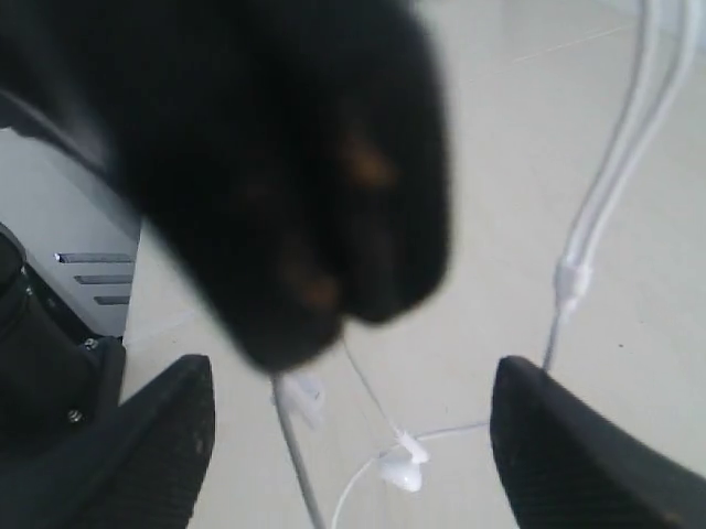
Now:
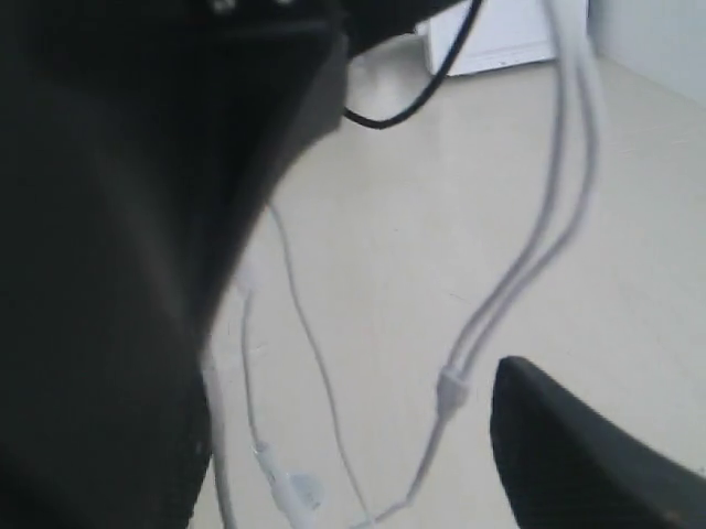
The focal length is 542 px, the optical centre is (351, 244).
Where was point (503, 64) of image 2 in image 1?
out of view
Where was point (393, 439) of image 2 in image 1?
[343, 369]
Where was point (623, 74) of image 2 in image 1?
out of view
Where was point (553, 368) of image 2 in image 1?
[486, 278]
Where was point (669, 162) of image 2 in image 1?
[580, 63]
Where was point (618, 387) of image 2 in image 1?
[546, 285]
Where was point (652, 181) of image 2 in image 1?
[566, 84]
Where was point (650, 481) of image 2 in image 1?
on the gripper
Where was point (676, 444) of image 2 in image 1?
[602, 329]
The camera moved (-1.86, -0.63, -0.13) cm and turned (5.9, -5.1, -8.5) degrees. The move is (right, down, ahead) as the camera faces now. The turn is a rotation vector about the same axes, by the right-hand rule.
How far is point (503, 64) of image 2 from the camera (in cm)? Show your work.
Same point in image 1: out of view, so can't triangulate
Depth by eye ≈ 112.8 cm
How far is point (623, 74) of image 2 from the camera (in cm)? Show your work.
Same point in image 1: out of view, so can't triangulate
Depth by eye ≈ 100.7 cm
